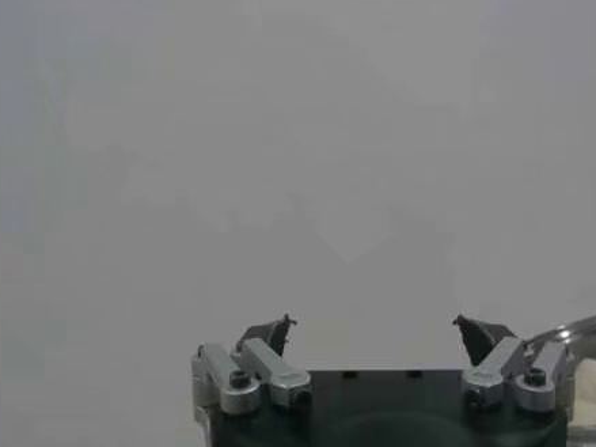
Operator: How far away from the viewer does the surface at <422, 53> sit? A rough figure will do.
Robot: 0.69m
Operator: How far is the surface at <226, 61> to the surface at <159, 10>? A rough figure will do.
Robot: 0.13m
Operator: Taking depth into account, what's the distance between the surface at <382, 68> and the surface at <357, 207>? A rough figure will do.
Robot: 0.22m
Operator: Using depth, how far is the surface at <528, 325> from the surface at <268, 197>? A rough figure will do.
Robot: 0.43m
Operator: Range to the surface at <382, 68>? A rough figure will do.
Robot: 0.69m
